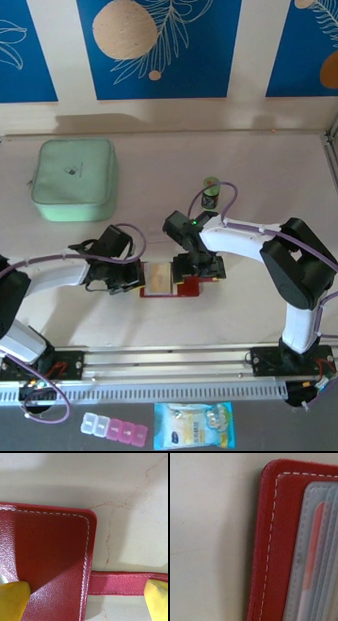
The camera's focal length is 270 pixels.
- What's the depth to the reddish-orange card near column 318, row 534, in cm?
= 7
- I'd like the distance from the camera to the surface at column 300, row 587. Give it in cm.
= 8
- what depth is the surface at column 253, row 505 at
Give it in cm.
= 7
